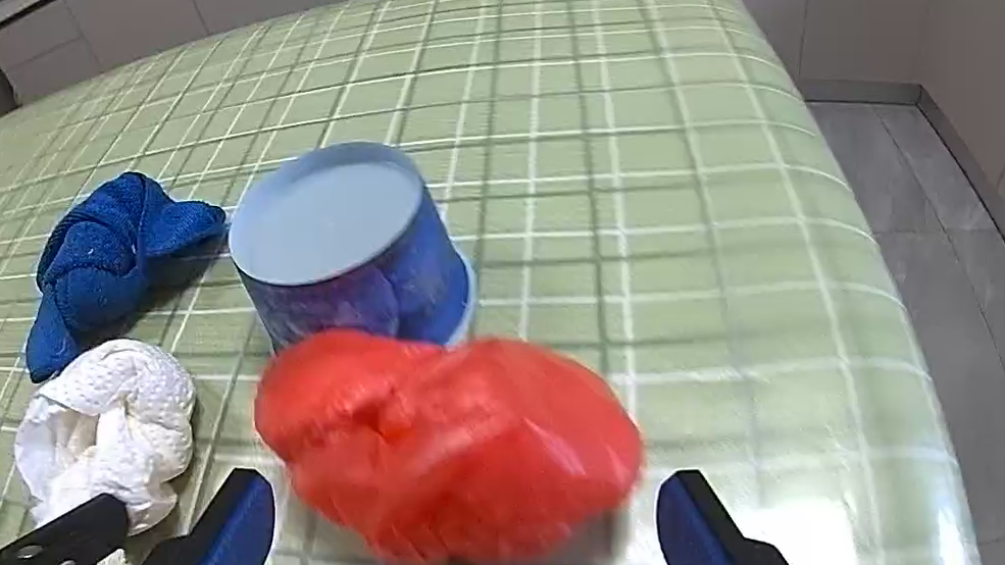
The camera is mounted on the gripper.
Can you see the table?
yes
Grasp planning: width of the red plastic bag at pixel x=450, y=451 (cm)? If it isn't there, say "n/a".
That'd be about 5.3 cm.
